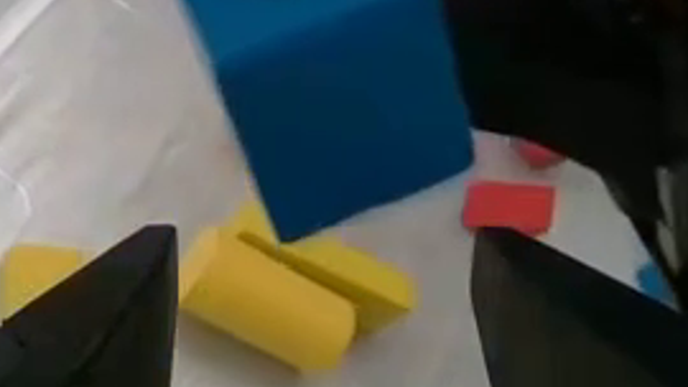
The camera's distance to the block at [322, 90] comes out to 0.11 metres.
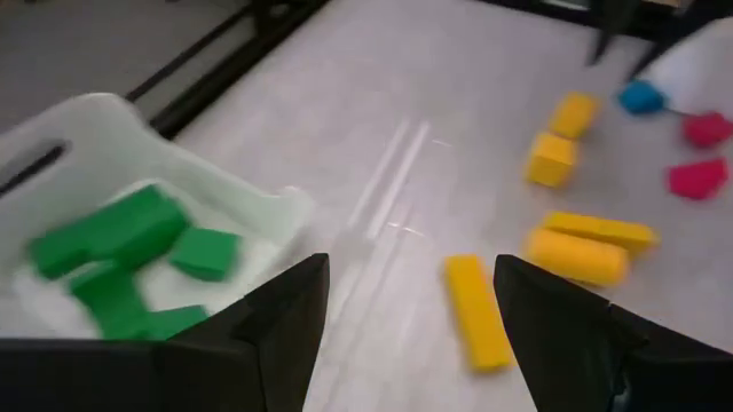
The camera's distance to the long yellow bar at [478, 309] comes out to 0.24 metres.
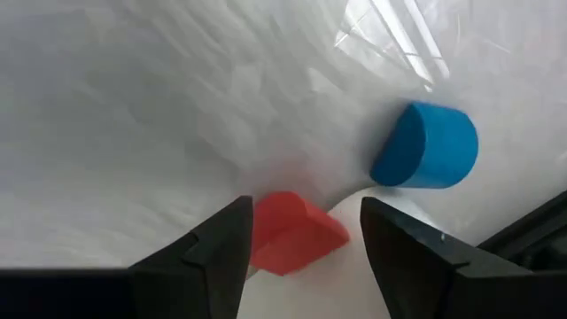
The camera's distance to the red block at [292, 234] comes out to 0.12 metres.
